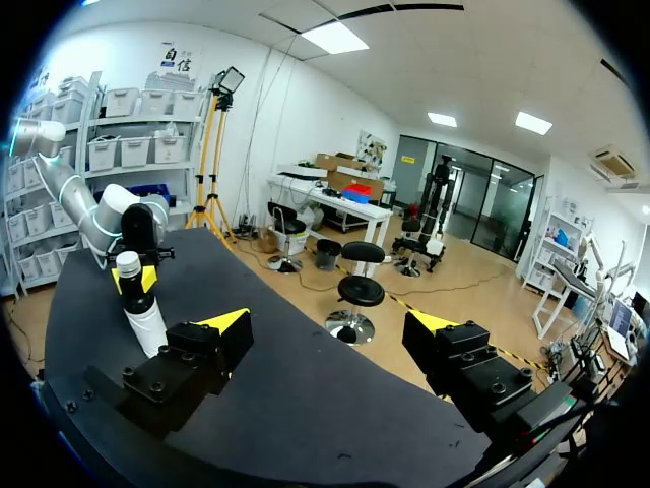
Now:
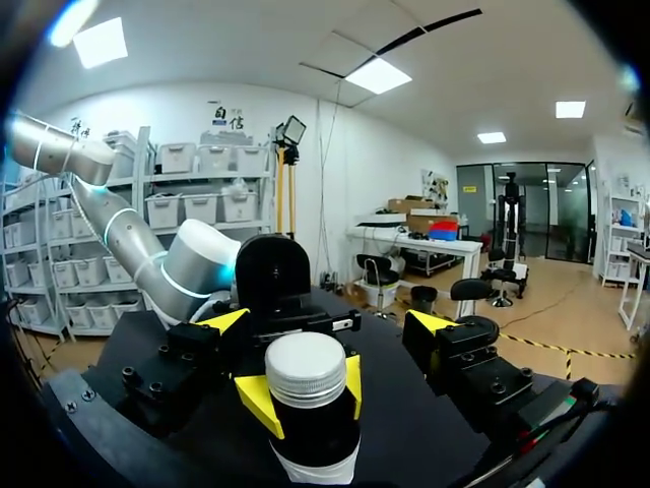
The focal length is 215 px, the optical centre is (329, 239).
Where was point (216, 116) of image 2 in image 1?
[166, 57]
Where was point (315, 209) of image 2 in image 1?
[242, 154]
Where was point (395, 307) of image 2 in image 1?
[304, 256]
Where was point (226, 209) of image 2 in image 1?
[157, 152]
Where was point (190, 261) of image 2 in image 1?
[109, 214]
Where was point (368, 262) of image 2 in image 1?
[276, 211]
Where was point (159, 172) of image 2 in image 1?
[103, 115]
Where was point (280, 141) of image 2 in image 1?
[216, 90]
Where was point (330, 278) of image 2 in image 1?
[248, 220]
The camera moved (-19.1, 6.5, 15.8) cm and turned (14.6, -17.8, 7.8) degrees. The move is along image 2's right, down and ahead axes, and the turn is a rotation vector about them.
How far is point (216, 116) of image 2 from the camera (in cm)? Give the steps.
In image 1: (166, 57)
Lens distortion: too large to triangulate
Depth ≈ 178.2 cm
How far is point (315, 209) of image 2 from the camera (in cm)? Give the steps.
In image 1: (242, 154)
Lens distortion: too large to triangulate
Depth ≈ 252.4 cm
